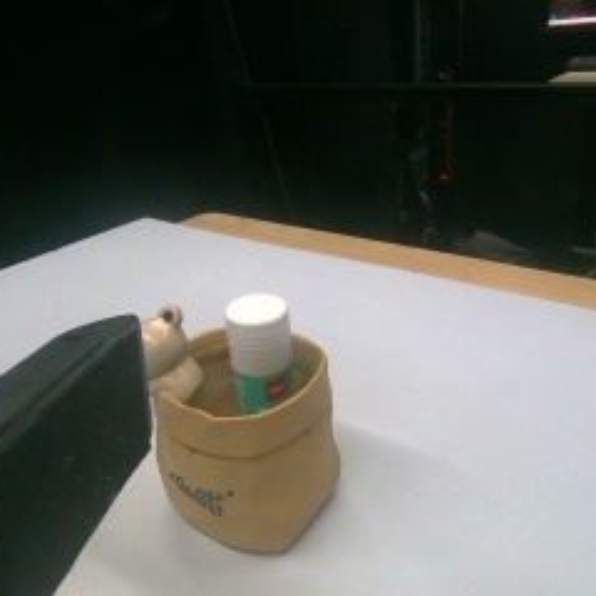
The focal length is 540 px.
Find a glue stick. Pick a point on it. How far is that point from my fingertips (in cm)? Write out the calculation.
Where the fingertips would meet: pixel (393, 339), depth ≈ 11.2 cm
Glue stick: pixel (257, 314), depth ≈ 21.4 cm
Forward = object depth - fingertip depth = 21.4 - 11.2 = 10.2 cm
Right of the fingertips ≈ -4.6 cm
Down from the fingertips ≈ -0.3 cm
Total distance = √(forward² + right² + down²) = √(10.2² + (-4.6)² + (-0.3)²) = 11.2 cm
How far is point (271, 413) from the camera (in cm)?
20.3
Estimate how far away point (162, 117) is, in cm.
133.1
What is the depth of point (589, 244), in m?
1.82
